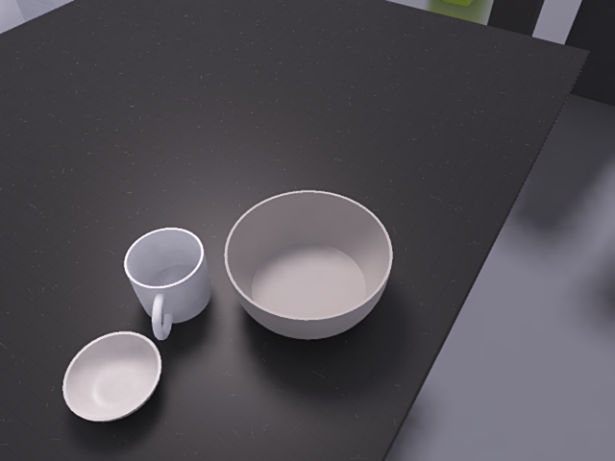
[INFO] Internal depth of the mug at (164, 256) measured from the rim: 6.9 centimetres
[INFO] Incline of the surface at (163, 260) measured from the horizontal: 88°
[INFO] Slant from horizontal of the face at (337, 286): 0°
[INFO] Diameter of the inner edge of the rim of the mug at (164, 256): 8.5 centimetres
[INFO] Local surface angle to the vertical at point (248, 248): 19°
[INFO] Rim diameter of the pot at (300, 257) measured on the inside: 18.8 centimetres
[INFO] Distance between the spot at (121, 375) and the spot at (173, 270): 14.8 centimetres
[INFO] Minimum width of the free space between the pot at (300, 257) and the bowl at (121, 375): 10.2 centimetres
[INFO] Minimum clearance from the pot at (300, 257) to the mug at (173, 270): 2.6 centimetres
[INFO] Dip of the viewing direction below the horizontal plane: 48°
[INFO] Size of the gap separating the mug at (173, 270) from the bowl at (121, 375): 0.7 centimetres
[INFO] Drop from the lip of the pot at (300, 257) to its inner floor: 7.5 centimetres
